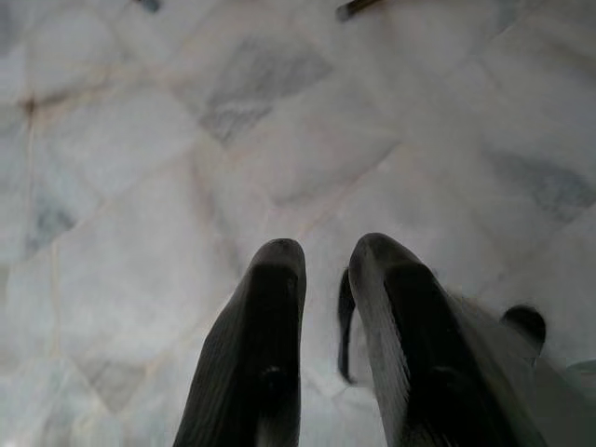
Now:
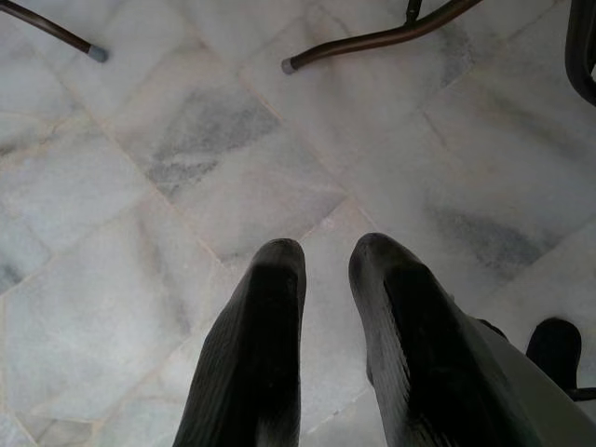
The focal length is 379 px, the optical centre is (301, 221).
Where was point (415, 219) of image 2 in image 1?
[472, 162]
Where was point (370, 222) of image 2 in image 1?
[425, 165]
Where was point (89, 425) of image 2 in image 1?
[143, 368]
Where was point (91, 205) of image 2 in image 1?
[144, 151]
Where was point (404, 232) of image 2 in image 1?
[461, 175]
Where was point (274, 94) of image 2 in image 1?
[327, 41]
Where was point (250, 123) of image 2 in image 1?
[303, 70]
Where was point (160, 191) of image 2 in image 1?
[213, 137]
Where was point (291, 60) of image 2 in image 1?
[346, 6]
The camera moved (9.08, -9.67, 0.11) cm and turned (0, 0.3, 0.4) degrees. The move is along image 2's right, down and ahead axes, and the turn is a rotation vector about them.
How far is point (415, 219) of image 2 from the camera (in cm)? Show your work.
In image 1: (472, 162)
Lens distortion: small
Corrected for the turn = (472, 162) rotated by (0, -0.3, -0.4) degrees = (469, 161)
Parallax in y = 161 - 219 = -58 px
Pixels from centre = 161 - 221 = -60 px
Depth = (focal length · move down - pixels from centre · move ahead) / parallax = (379 · (-9.67) - (-60) · 0.11) / (-58) = (-3664.93 - (-6.6)) / (-58) = -3658.33 / (-58) = 63.1 cm
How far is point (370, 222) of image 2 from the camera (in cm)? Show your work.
In image 1: (425, 165)
Lens distortion: small
Corrected for the turn = (425, 165) rotated by (0, -0.3, -0.4) degrees = (422, 164)
Parallax in y = 164 - 222 = -58 px
Pixels from centre = 164 - 221 = -57 px
Depth = (focal length · move down - pixels from centre · move ahead) / parallax = (379 · (-9.67) - (-57) · 0.11) / (-58) = (-3664.93 - (-6.27)) / (-58) = -3658.66 / (-58) = 63.1 cm
